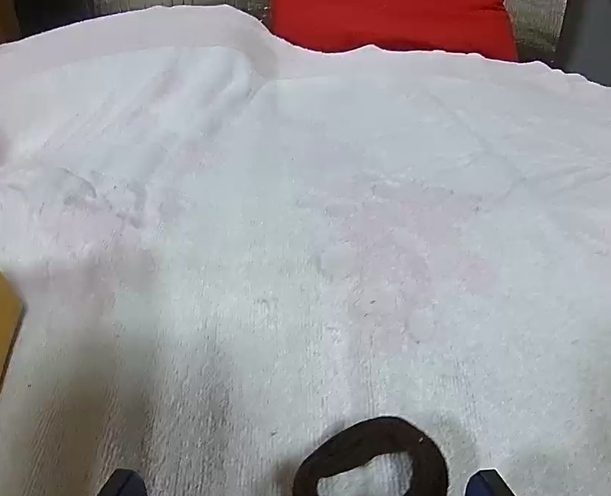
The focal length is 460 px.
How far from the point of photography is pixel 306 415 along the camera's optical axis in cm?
15.2

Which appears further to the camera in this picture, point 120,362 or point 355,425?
point 120,362

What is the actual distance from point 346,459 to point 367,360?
0.046m

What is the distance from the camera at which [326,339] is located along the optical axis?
177mm

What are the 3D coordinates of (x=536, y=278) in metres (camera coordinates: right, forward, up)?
(0.110, 0.198, -0.010)

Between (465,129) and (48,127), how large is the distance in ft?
1.340

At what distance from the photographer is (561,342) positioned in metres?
0.169

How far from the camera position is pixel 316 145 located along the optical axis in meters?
0.311

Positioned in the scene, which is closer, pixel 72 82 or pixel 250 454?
pixel 250 454

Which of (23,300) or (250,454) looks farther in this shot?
(23,300)

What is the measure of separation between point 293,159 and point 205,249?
3.90 inches

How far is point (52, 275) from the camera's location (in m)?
0.216

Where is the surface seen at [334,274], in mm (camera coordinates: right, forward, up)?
(13, 203, -12)

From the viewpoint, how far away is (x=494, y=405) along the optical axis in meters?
0.149

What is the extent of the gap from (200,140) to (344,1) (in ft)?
1.507

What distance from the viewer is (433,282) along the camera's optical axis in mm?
197

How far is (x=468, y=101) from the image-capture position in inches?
15.34

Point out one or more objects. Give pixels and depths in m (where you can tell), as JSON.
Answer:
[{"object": "dark brown hair tie", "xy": [370, 486]}, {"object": "pale pink towel", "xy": [304, 216], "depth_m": 0.238}]
